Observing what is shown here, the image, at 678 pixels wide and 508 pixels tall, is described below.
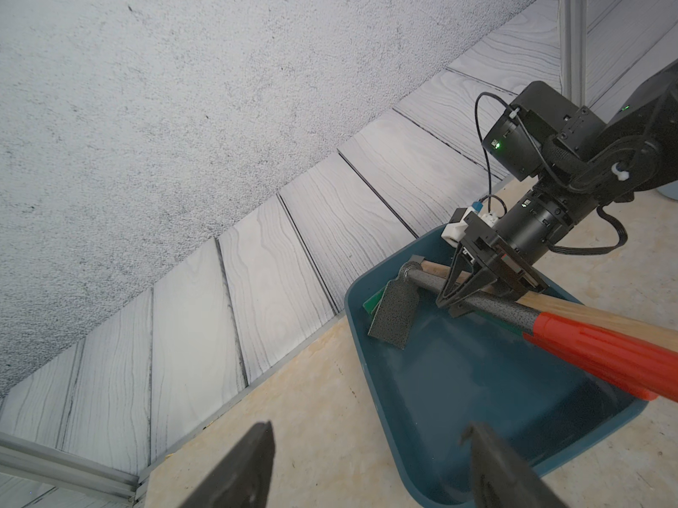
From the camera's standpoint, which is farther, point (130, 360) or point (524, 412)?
point (130, 360)

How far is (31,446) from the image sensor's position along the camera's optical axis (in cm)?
45.6

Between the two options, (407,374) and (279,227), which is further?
(279,227)

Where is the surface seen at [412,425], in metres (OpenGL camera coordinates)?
(0.093, -0.201, -0.339)

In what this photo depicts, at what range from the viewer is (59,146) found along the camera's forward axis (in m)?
0.418

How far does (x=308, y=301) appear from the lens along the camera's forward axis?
57.1 cm

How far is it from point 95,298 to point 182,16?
42.3cm

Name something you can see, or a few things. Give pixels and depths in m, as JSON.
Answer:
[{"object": "small hoe", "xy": [490, 305], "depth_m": 0.284}]

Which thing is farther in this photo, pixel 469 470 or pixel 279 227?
pixel 279 227

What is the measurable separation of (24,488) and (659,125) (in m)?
0.851

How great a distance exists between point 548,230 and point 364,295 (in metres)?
0.282

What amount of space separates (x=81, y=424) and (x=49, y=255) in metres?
0.280

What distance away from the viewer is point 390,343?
43.5cm

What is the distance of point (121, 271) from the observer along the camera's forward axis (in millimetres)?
503

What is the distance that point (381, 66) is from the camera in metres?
0.480

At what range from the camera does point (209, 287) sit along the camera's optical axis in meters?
0.526

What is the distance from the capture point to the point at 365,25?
452 millimetres

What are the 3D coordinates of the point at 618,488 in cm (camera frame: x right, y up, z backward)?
(24.7, -19.4, -22.0)
